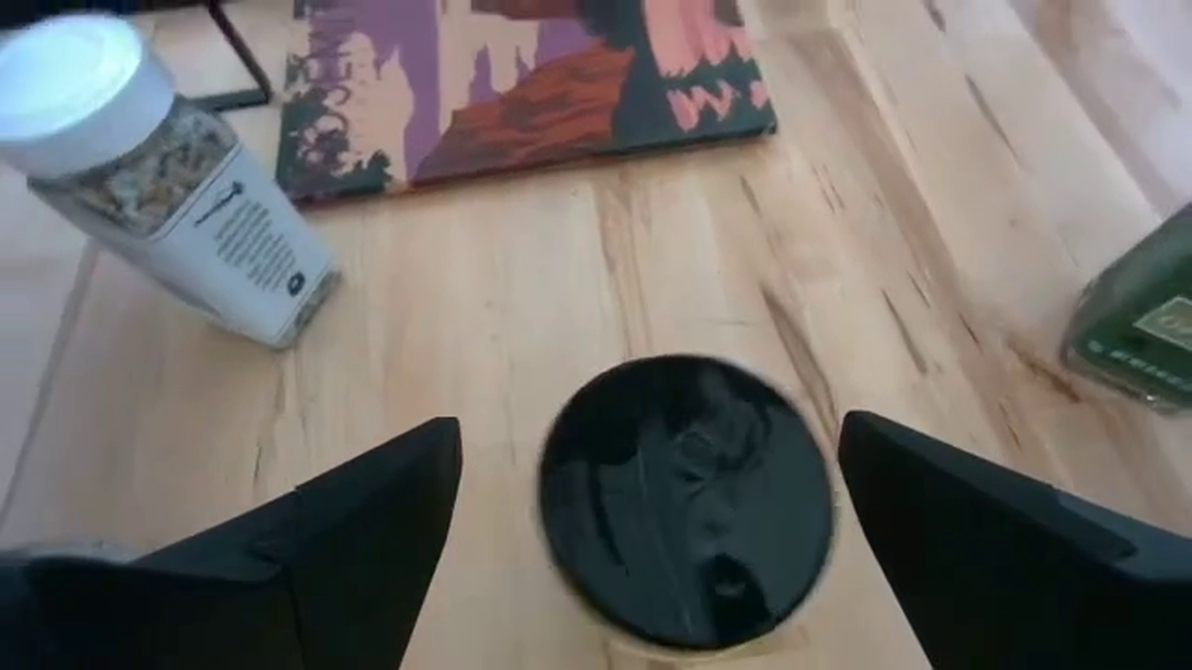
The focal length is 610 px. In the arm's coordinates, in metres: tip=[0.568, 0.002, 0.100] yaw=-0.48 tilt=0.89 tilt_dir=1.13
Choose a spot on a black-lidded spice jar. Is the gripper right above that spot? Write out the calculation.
Black-lidded spice jar: pixel (688, 501)
Where the gripper would land: (656, 446)
Error right in the picture ≈ 0.003 m
Error up in the picture ≈ -0.014 m
Picture right, in the arm's axes = (cos(yaw), sin(yaw)) = (cos(-0.48), sin(-0.48)) = (0.887, -0.462)
Picture up, in the arm's axes = (-sin(yaw), cos(yaw)) = (0.462, 0.887)
Move = error right × picture right + error up × picture up = 0.003 × (0.887, -0.462) + (-0.014) × (0.462, 0.887) = (-0.004, -0.014) m
Goal = tip + move = (0.568, 0.002) + (-0.004, -0.014) = (0.564, -0.012) m
Distance to move = √((-0.004)² + (-0.014)²) = 0.015 m
Lined up (within 0.02 m)? 0.015 < 0.02, so yes
